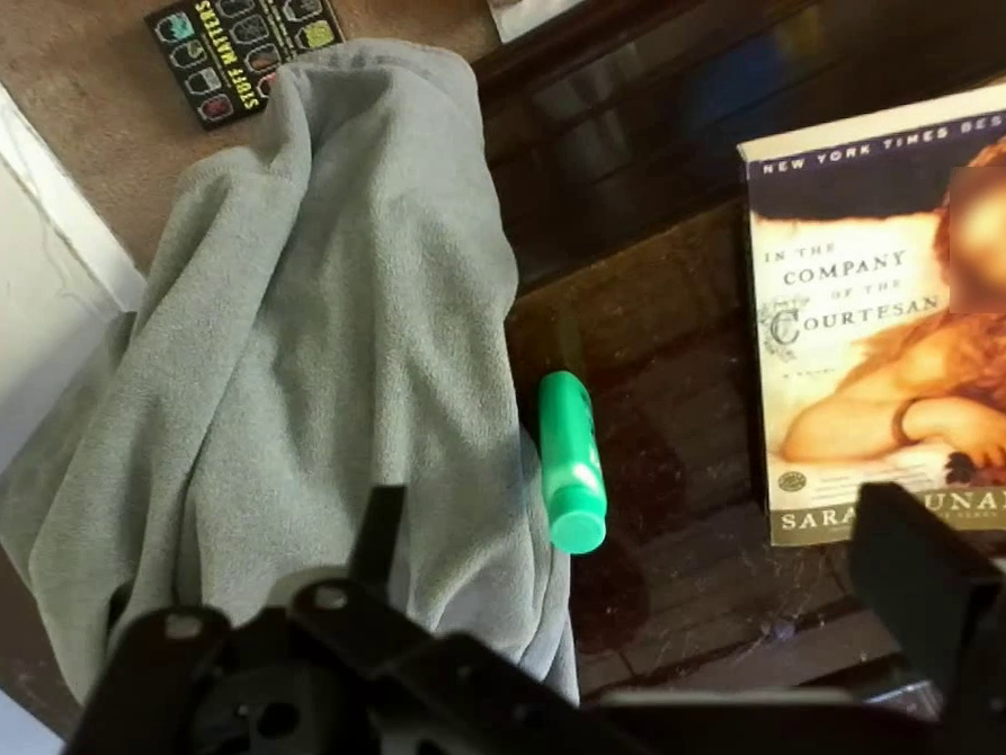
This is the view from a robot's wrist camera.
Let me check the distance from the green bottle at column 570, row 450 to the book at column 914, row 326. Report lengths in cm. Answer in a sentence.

As the crow flies, the green bottle at column 570, row 450 to the book at column 914, row 326 is 15.5cm.

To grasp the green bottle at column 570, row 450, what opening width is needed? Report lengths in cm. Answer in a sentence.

From the image, the width of the green bottle at column 570, row 450 is estimated at 2.5cm.

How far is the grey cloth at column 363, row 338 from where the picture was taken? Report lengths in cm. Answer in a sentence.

The estimated depth of the grey cloth at column 363, row 338 from the camera is 37.7cm.

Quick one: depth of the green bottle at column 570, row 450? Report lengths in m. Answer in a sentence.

Seen from the camera, the green bottle at column 570, row 450 lies at a depth of 0.342m.

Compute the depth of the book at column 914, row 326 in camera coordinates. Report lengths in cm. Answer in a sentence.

The book at column 914, row 326 appears at a camera distance of 34.9cm.

